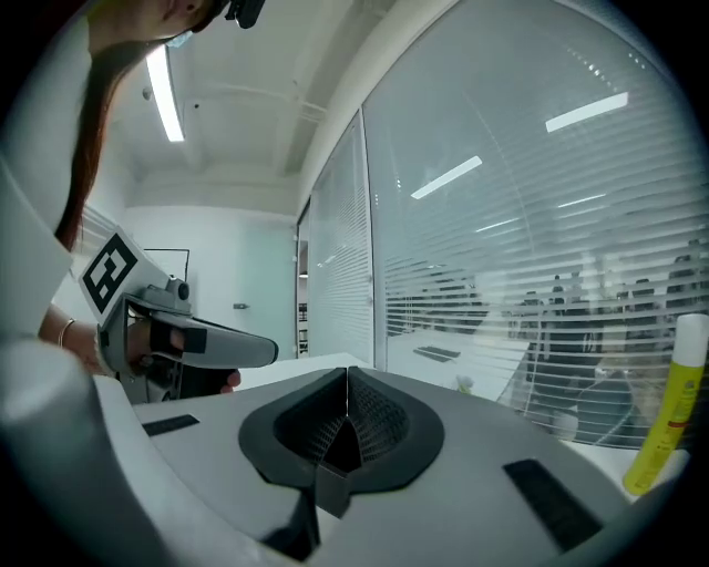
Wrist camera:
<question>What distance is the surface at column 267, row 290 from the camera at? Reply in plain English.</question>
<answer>Roughly 2.19 meters.</answer>
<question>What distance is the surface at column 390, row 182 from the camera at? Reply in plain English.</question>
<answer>Roughly 0.61 meters.</answer>
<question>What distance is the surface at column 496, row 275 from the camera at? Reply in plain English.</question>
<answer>Roughly 0.30 meters.</answer>
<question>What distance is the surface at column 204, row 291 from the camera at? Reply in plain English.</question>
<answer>Roughly 1.81 meters.</answer>
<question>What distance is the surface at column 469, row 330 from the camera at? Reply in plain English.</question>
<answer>Roughly 0.35 meters.</answer>
